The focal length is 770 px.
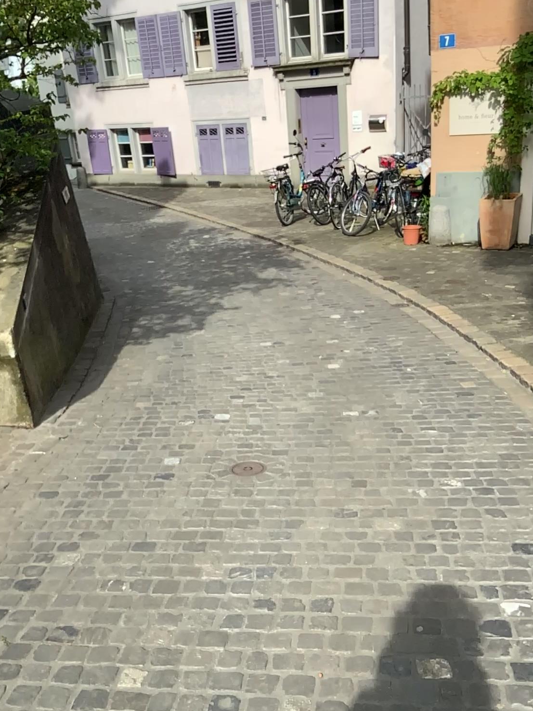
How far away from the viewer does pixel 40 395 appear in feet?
15.2

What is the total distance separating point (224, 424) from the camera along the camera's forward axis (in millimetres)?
4432

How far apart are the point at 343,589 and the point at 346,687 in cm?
52

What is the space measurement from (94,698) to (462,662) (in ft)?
3.60

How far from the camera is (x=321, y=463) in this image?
3.83 metres

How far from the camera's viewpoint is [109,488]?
3.64 m

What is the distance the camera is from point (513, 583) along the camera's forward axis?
2.69m

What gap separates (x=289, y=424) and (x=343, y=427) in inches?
12.2

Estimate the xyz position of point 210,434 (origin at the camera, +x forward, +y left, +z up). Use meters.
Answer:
(4.28, 0.31, -0.44)

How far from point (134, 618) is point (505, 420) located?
256 cm

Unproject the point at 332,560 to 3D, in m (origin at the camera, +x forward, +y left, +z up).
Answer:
(2.91, -0.25, -0.78)

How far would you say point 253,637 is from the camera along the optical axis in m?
2.48

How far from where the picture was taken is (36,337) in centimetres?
478

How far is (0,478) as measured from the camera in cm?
381

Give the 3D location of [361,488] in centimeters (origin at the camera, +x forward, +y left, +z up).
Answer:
(352, -43, -61)

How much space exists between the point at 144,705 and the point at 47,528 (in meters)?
1.27

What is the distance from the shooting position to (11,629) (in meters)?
2.57
